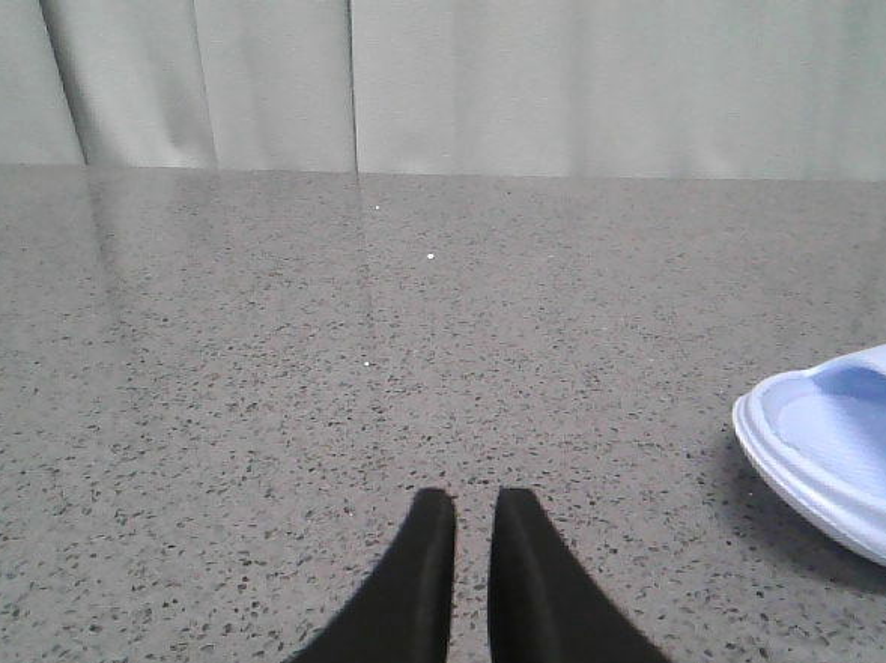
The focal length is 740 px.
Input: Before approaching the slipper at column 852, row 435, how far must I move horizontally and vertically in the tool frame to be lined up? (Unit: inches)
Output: Right: 4.9 inches / down: 1.8 inches
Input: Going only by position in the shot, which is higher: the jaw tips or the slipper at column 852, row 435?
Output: The slipper at column 852, row 435
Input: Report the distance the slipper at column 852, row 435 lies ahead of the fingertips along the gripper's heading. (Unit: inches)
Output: Roughly 4.6 inches
